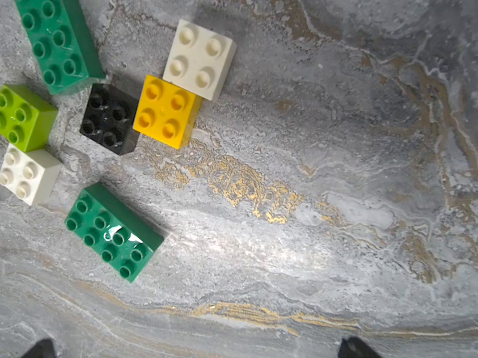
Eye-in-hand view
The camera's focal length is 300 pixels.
A gripper closing on the shorter green brick at pixel [106, 224] needs an opening of about 0.036 m.
A ruler laid along the shorter green brick at pixel [106, 224] would read about 0.062 m.
